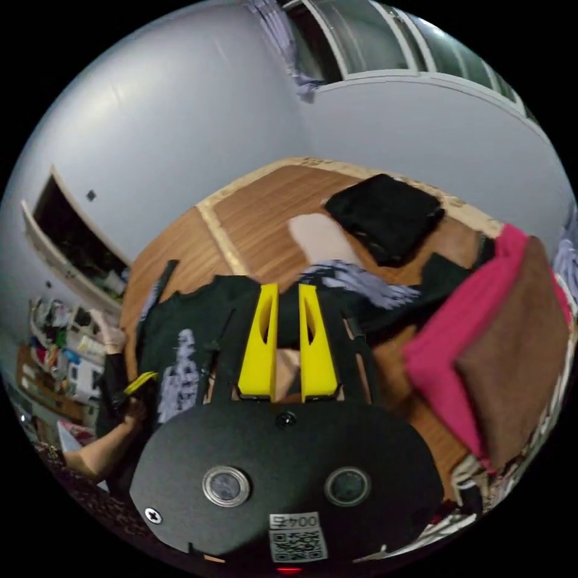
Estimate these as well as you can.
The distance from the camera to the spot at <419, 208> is 362 millimeters.
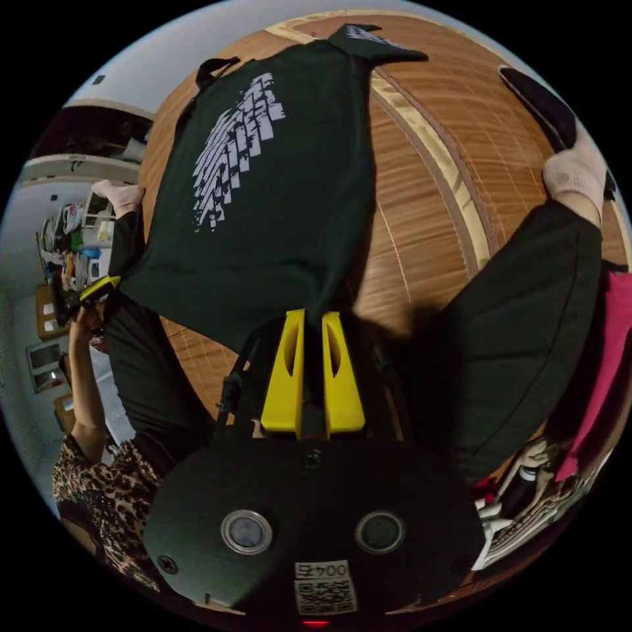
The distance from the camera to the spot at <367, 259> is 210 millimeters.
